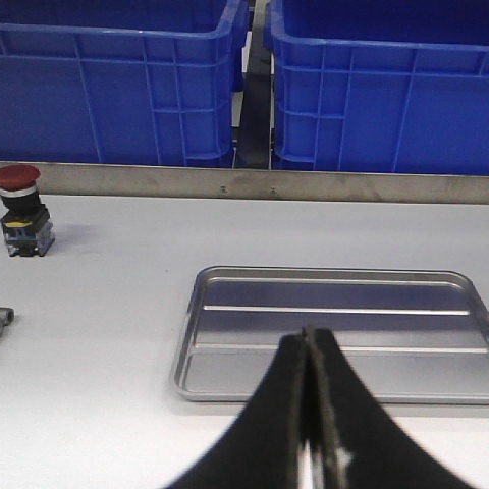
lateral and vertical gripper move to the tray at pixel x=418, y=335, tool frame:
8.8 centimeters to the right, 13.9 centimeters down
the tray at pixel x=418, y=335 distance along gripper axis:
23.8 centimeters
